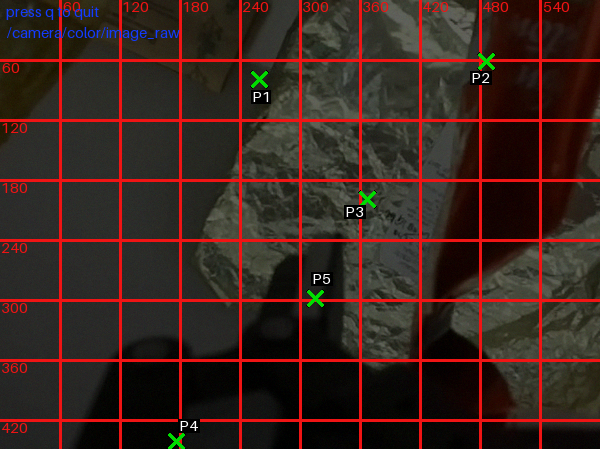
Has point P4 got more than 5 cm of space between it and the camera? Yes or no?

Yes.

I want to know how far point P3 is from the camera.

Approximately 44.9 cm.

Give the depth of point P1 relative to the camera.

Approximately 51.2 cm.

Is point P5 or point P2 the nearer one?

Point P5.

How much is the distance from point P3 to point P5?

Approximately 32.2 cm.

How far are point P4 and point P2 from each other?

Approximately 13.2 cm.

